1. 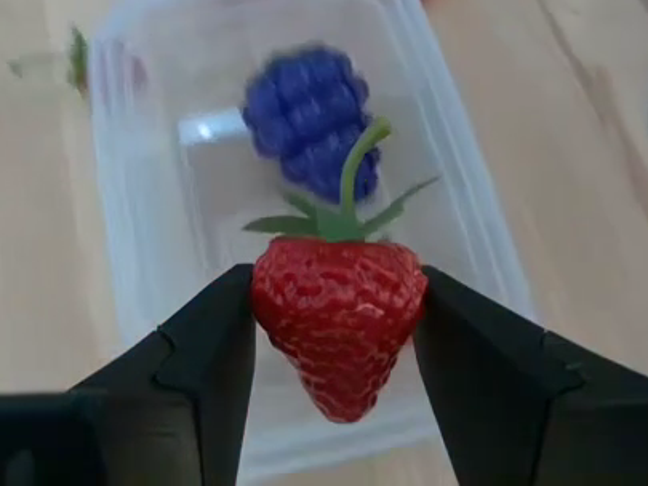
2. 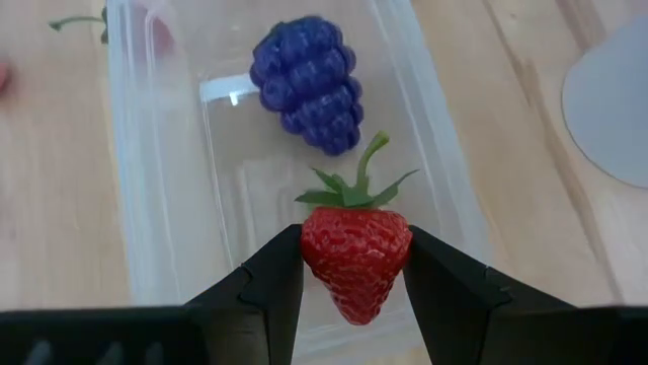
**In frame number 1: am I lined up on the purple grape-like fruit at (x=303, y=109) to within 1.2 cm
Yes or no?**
no

